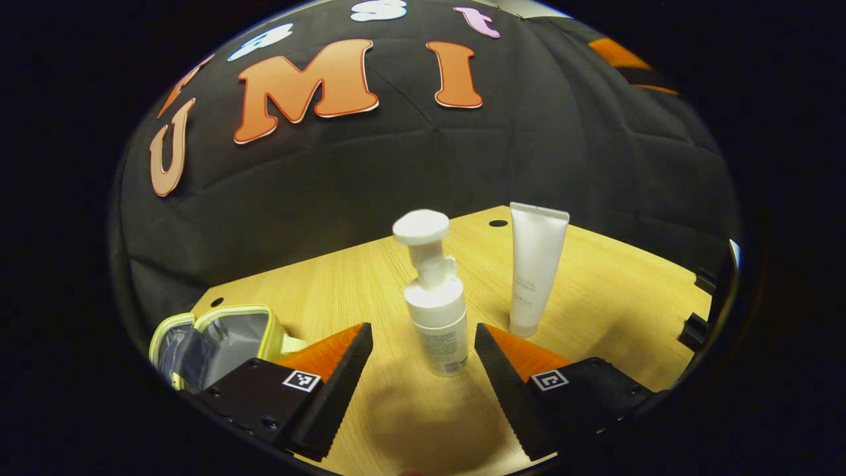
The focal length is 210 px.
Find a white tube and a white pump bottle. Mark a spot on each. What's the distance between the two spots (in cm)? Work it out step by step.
White tube: at (538, 223), depth: about 16.5 cm
White pump bottle: at (447, 351), depth: about 15.6 cm
Gap across the image: about 14.7 cm
Depth gap = 16.5 - 15.6 = 0.9 cm
Straight-line distance = sqrt(gap across the image^2 + depth gap^2) = sqrt(14.7^2 + 0.9^2) = 14.7 cm
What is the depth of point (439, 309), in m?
0.13
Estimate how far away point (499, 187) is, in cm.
69.5
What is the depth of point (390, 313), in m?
0.31
